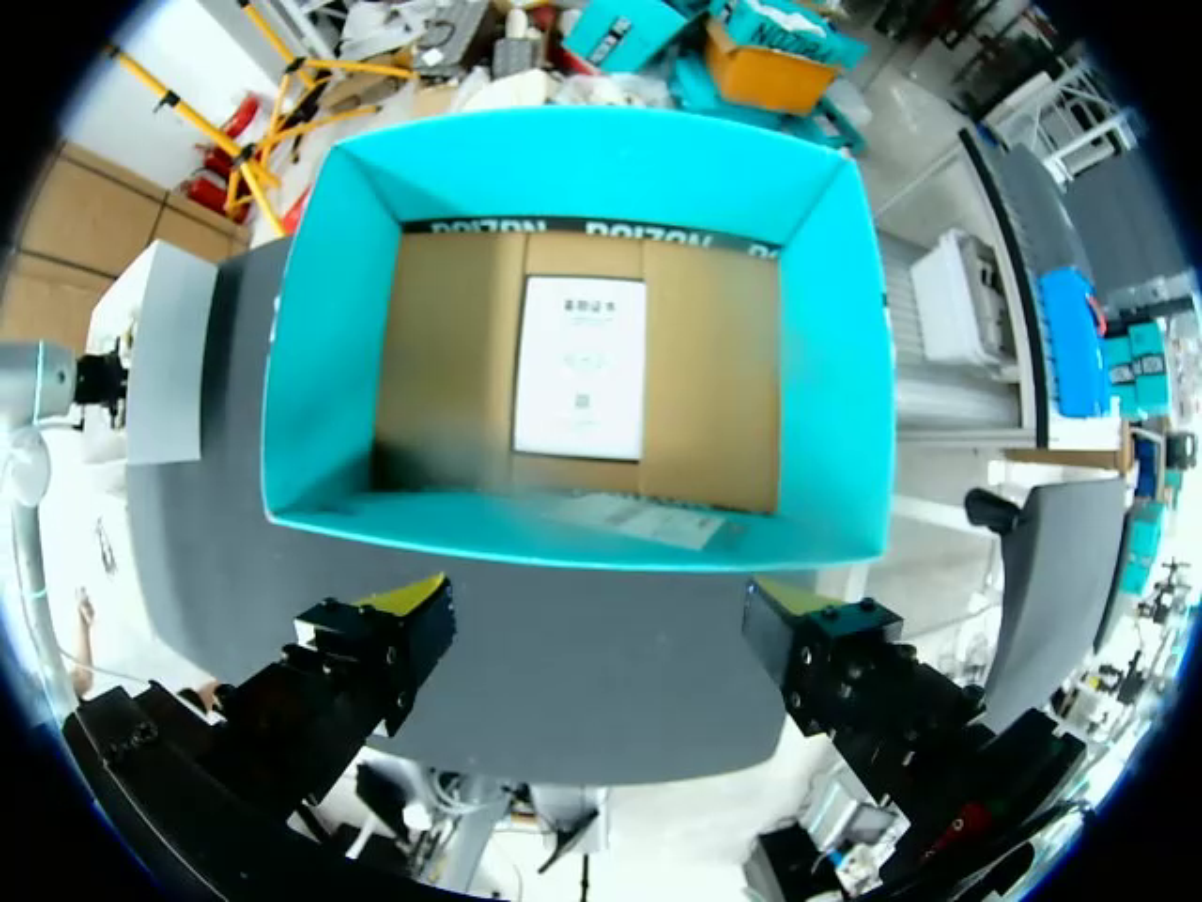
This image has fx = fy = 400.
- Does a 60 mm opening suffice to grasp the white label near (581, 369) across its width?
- No
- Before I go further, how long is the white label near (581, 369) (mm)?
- 163 mm
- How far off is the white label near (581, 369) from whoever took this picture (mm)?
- 345 mm
